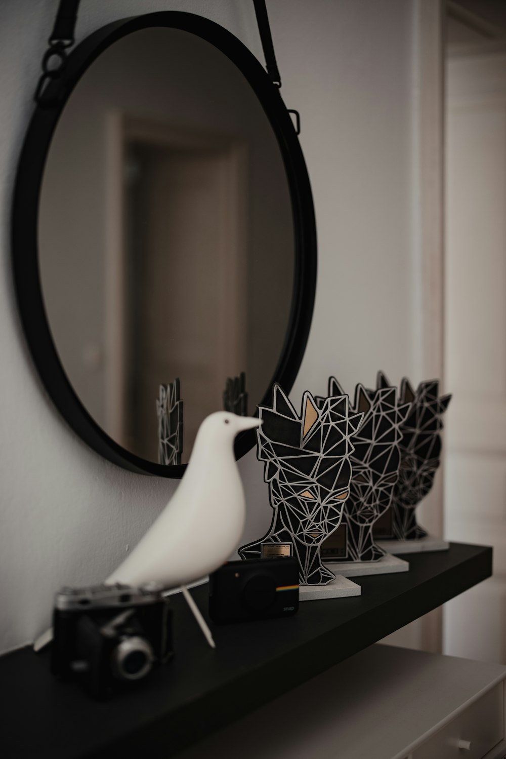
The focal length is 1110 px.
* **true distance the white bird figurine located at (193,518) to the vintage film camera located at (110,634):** 14.1 cm
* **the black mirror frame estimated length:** 44.7 cm
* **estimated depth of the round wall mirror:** 118.2 cm
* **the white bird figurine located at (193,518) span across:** 7.3 cm
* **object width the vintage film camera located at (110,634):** 10.8 cm
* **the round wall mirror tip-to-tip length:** 48.5 cm
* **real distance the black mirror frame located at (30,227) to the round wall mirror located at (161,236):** 18.3 cm
